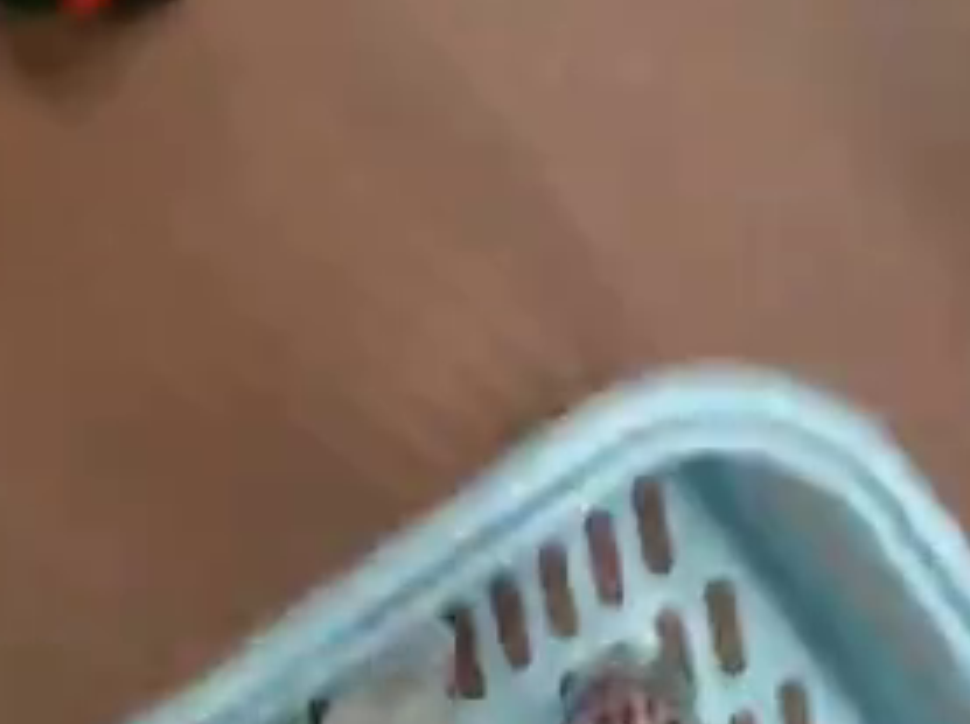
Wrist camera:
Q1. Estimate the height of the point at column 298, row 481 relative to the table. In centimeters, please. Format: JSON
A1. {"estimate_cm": 0.0}

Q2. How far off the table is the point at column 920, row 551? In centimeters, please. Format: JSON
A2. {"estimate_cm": 18.0}

